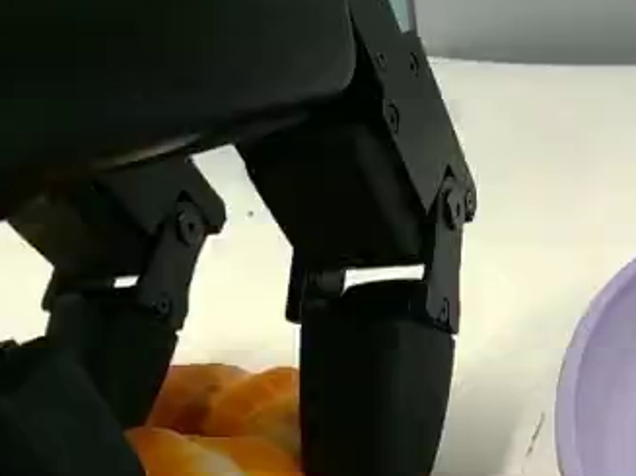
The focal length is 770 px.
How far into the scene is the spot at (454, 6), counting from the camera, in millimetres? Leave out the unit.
445
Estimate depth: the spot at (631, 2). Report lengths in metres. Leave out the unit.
0.397
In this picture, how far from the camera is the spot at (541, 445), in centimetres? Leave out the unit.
15.5
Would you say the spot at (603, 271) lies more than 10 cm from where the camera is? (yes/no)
Yes.
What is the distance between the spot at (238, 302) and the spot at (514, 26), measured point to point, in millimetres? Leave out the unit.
276
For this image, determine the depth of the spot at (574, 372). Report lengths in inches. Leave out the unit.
4.9
